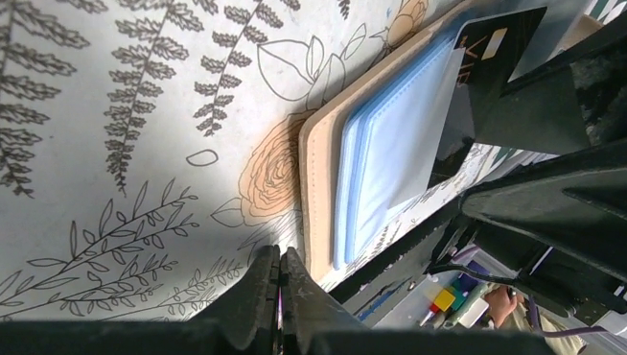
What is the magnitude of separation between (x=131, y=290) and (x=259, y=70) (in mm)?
64

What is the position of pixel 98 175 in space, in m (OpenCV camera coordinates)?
(-0.041, 0.000, 0.075)

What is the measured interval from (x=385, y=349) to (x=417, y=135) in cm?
13.8

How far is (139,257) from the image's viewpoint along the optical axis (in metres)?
0.10

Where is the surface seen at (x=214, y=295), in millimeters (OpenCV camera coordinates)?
(-34, 40, 136)

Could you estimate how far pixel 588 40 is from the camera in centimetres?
18.6

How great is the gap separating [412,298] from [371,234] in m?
0.36

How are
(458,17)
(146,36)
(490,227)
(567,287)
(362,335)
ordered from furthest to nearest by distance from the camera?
(490,227), (567,287), (458,17), (146,36), (362,335)

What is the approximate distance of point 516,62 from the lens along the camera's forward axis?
184 mm

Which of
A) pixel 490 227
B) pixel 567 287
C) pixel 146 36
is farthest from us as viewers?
pixel 490 227

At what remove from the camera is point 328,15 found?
10.1cm

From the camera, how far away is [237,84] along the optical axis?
9.0cm

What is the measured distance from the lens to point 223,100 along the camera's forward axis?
9.0 cm

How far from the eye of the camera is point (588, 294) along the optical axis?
1.243 feet

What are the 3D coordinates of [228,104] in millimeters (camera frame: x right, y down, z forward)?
(-19, -16, 92)

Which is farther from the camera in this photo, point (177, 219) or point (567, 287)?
point (567, 287)

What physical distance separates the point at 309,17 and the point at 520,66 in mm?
131

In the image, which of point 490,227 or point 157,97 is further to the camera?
point 490,227

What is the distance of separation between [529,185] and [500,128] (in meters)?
0.06

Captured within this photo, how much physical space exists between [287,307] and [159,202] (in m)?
0.04

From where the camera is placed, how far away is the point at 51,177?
2.69 inches

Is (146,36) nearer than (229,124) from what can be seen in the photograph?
Yes

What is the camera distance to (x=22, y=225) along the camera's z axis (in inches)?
2.71
